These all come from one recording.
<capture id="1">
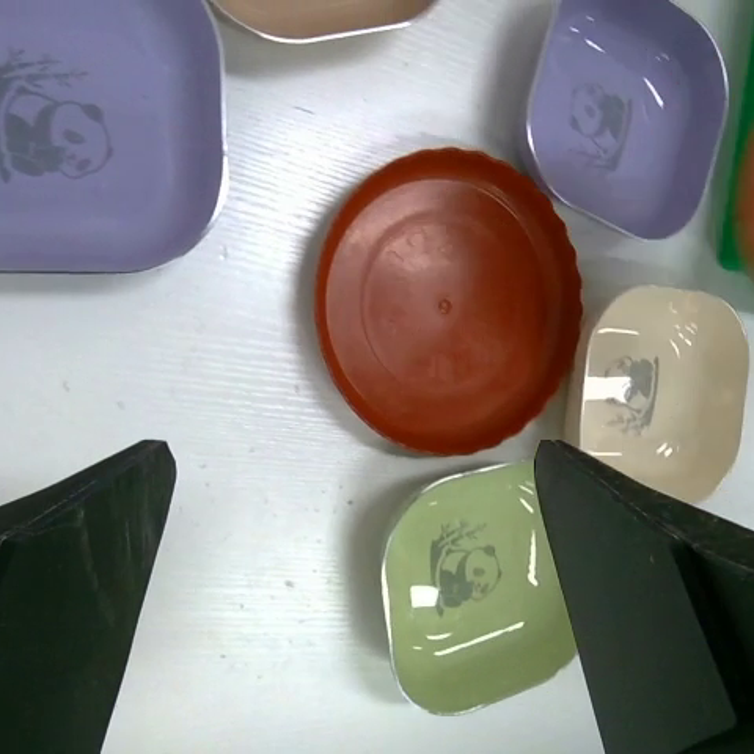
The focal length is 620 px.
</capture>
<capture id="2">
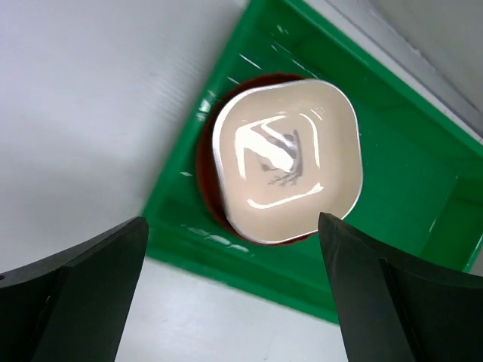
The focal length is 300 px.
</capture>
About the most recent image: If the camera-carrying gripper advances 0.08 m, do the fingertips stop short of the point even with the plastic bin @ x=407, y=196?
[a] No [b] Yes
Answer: [b] Yes
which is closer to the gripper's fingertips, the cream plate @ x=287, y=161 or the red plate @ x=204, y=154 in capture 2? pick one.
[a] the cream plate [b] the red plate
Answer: [b] the red plate
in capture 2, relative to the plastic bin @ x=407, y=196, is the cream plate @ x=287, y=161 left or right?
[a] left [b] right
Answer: [a] left
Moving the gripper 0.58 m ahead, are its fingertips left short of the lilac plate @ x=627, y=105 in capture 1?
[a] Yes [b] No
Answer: [b] No
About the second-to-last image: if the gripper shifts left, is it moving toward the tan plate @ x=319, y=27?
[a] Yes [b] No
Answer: [a] Yes
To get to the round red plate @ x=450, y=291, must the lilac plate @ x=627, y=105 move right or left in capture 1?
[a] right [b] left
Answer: [b] left
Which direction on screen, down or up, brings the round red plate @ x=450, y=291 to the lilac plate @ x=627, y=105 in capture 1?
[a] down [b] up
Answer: [b] up
